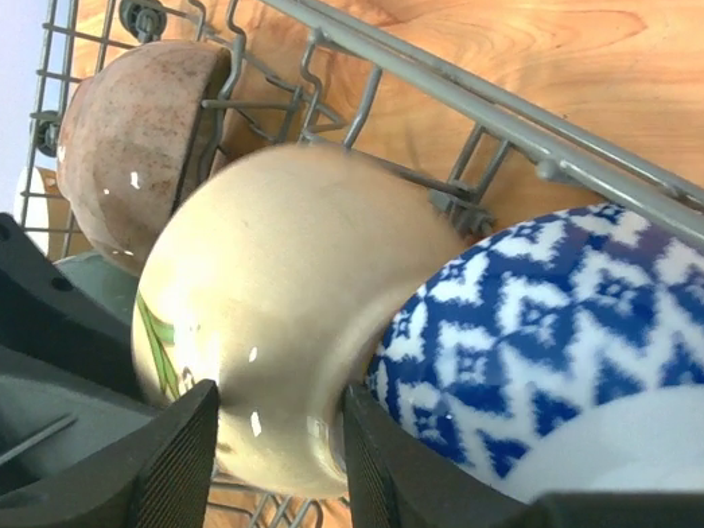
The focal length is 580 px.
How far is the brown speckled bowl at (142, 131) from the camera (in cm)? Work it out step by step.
Physical span ~ 10.6 cm
Edge pixels: (101, 253), (162, 40)
Span in pixels = sqrt((162 - 101)**2 + (253 - 40)**2) = 222 px
Depth = focal length * physical span / span in pixels = 580 * 10.6 / 222 = 27.7 cm
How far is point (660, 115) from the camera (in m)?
0.176
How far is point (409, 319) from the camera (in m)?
0.128
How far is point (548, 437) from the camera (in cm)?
10.6
